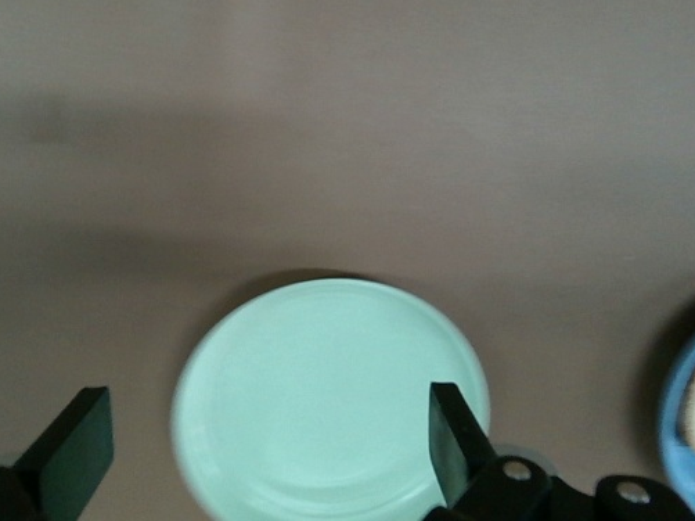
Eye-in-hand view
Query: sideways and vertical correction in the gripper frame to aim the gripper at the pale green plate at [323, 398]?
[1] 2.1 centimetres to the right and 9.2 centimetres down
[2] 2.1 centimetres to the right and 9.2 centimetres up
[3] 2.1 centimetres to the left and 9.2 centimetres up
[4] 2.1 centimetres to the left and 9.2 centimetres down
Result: 1
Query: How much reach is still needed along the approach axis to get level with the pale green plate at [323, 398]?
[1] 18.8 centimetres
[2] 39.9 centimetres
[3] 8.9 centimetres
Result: 1
